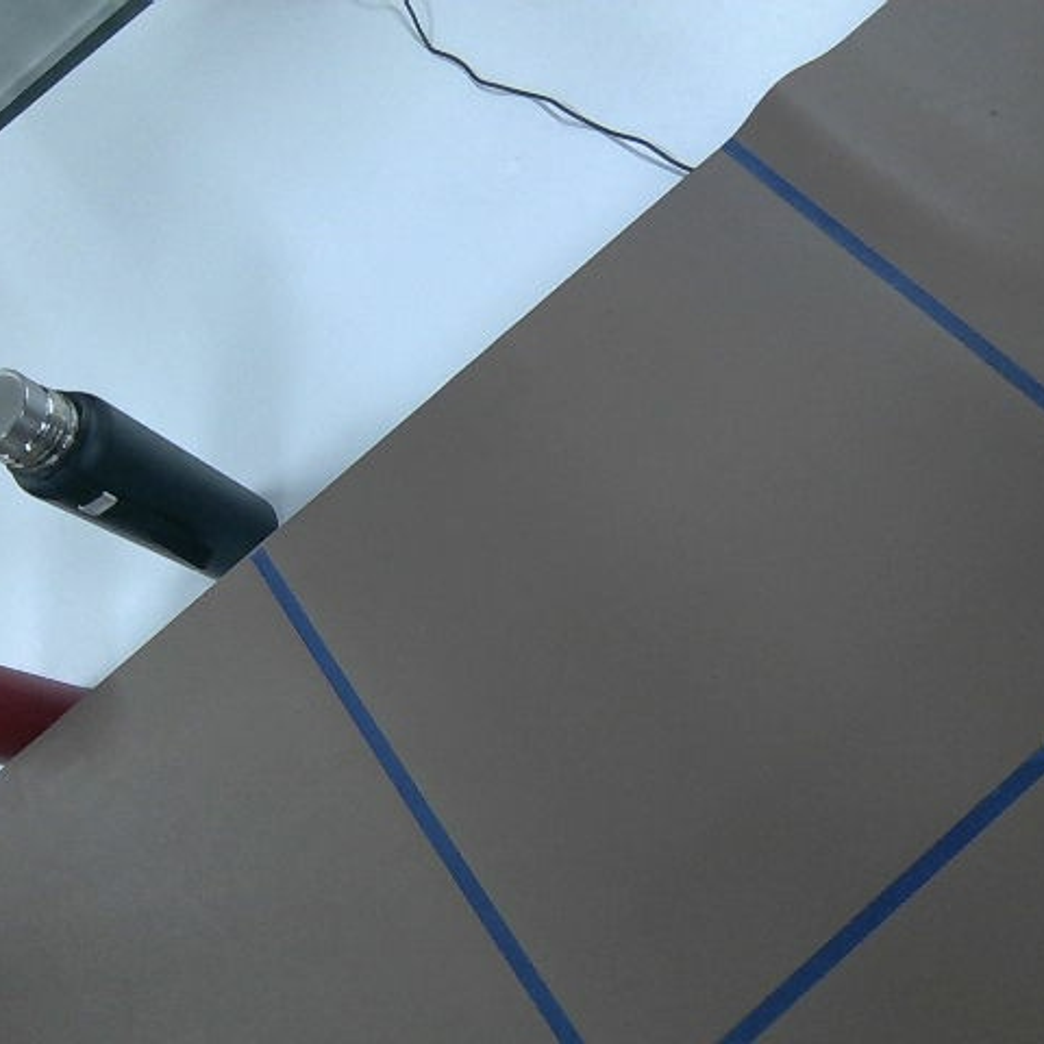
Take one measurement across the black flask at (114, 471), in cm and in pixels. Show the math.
Physical span ≈ 6.8 cm
Edges: (90, 520), (138, 423)
Span in pixels = √((138 − 90)² + (520 − 423)²) = 108 px
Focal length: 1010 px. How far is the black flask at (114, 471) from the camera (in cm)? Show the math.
Distance = focal length × physical span / span in pixels = 1010 × 6.8 / 108 = 63.6 cm
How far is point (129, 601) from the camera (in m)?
0.79
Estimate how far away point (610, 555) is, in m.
0.58
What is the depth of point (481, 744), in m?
0.56
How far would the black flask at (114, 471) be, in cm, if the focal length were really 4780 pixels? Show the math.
Distance = focal length × physical span / span in pixels = 4780 × 6.8 / 108 = 301.0 cm
